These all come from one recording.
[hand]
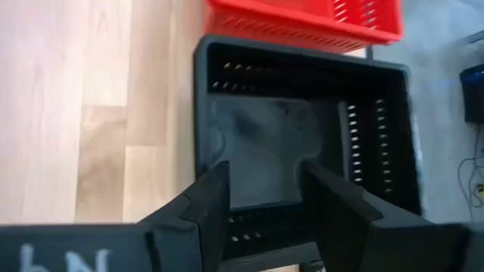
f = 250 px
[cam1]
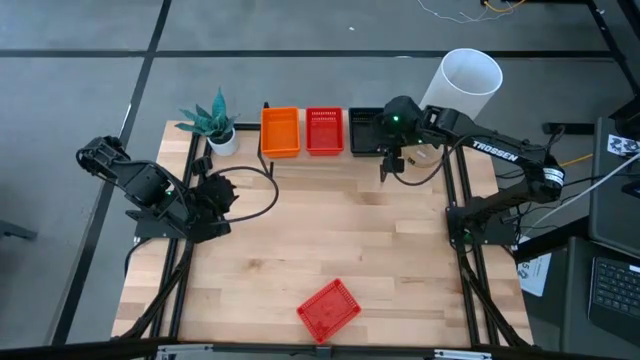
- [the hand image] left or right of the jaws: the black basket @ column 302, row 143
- right
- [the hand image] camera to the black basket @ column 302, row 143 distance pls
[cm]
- 32.9 cm
